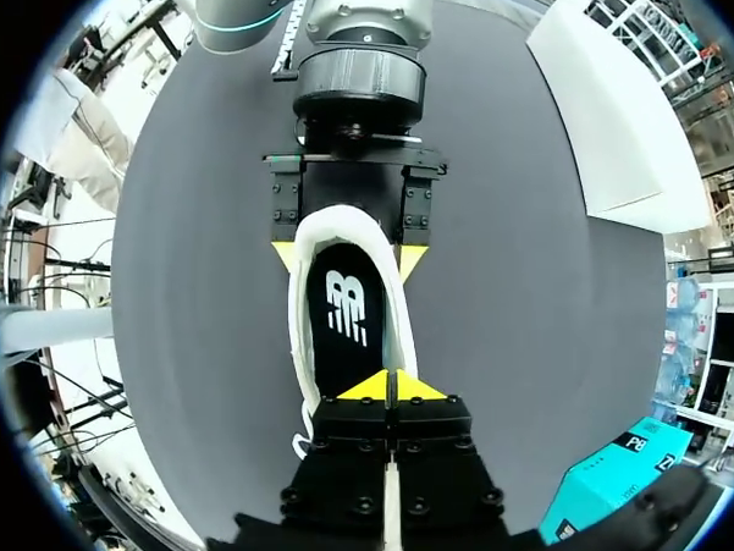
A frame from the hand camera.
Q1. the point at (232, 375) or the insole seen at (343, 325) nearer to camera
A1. the insole seen at (343, 325)

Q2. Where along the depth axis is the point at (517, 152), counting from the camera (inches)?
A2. 9.7 inches

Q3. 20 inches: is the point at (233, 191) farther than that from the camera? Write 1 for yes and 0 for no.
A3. 0

